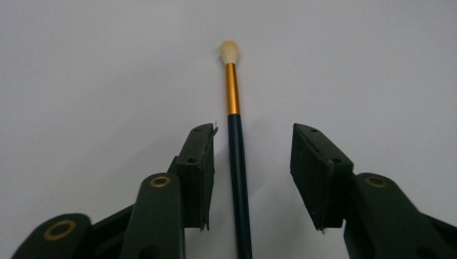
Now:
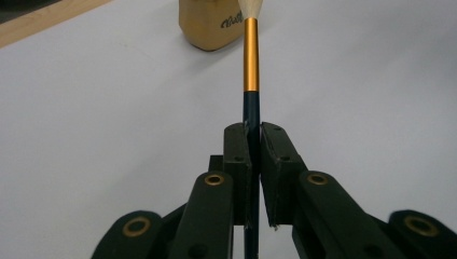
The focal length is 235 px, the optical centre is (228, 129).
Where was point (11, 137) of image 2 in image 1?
out of view
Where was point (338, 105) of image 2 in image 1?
[383, 26]
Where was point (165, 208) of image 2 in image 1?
[156, 160]
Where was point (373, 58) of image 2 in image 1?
out of view
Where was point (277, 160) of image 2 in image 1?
on the gripper
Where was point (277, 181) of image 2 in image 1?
on the gripper
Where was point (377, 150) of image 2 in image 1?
[440, 80]
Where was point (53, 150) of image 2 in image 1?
out of view
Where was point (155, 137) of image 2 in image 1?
[136, 65]
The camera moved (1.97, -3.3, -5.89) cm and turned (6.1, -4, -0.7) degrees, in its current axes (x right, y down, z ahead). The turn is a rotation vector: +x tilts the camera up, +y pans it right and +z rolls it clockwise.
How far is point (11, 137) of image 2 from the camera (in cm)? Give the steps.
Match in image 1: out of view, so can't triangulate
Depth ≈ 21.8 cm
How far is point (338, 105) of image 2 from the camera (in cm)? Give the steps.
Match in image 1: (383, 26)
Lens distortion: small
Without the rotation = (383, 26) rotated by (-6.1, 4, 0.7) degrees = (402, 52)
Parallax in x = 402 − 338 = 64 px
Pixels from centre = 402 − 228 = 174 px
Depth = (focal length × move right − pixels from centre × move ahead) / parallax = (235 × 1.97 − 174 × (-5.89)) / 64 = (462.95 − (-1024.86)) / 64 = 1487.81 / 64 = 23.2 cm
